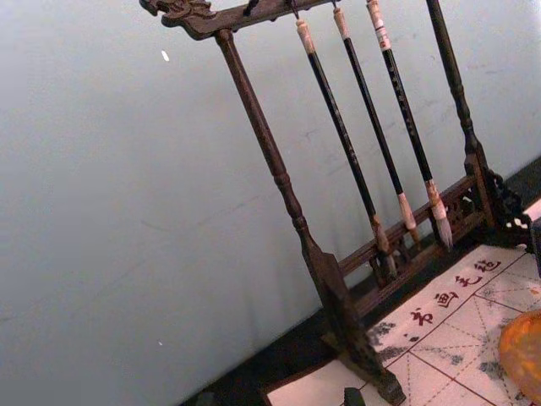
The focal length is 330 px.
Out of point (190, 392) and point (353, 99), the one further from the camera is point (353, 99).
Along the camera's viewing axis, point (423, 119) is 47 cm out.
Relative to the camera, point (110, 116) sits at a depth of 32 cm.
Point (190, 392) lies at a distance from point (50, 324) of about 16 cm.
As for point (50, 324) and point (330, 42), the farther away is point (330, 42).
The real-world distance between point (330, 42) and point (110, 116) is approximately 27 cm.
